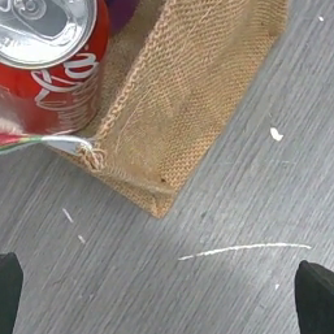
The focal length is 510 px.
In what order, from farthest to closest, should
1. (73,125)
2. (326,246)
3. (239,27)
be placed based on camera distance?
(326,246)
(73,125)
(239,27)

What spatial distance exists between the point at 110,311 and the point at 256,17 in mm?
191

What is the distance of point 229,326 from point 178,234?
0.208 ft

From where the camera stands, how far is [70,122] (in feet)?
0.906

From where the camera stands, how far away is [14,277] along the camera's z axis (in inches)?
5.64

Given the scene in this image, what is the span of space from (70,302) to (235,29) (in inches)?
7.25

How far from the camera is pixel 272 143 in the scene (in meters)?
0.317

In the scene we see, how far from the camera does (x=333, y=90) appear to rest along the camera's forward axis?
32.0 centimetres

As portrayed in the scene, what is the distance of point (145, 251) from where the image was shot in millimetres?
309

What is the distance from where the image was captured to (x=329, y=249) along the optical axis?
0.305 metres

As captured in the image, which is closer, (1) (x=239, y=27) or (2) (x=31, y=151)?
(1) (x=239, y=27)

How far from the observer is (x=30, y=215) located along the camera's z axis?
0.316 metres

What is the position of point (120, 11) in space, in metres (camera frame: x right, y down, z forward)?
(-0.027, -0.090, 0.301)

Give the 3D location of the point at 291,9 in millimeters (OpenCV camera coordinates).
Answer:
(79, -99, 330)

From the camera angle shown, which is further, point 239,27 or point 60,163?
point 60,163

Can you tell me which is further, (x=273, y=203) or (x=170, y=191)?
(x=273, y=203)

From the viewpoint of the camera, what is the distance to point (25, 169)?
1.054 ft

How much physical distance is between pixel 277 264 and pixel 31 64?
0.604ft

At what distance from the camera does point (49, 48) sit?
0.692ft

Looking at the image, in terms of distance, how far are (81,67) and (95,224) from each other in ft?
0.406

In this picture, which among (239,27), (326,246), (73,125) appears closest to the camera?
(239,27)

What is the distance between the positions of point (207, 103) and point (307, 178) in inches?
3.24

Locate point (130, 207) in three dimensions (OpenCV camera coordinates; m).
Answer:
(-0.023, 0.025, 0.314)
